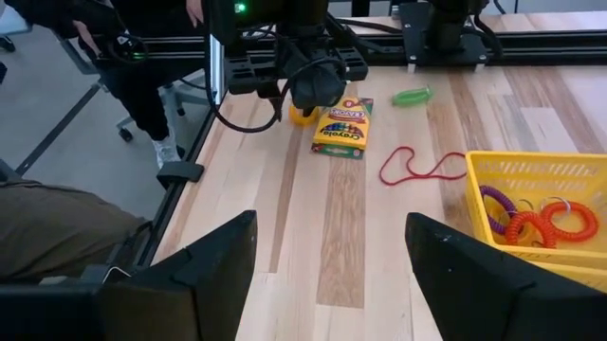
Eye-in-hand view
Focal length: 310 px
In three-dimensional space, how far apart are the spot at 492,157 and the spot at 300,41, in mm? That's roughly 243 mm.
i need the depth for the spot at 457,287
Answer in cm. 7.6 cm from the camera.
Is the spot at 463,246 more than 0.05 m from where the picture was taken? Yes
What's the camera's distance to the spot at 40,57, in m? Depth: 2.353 m.
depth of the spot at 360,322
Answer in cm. Looks like 28.2 cm.
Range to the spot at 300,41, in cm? That's 34.1 cm.
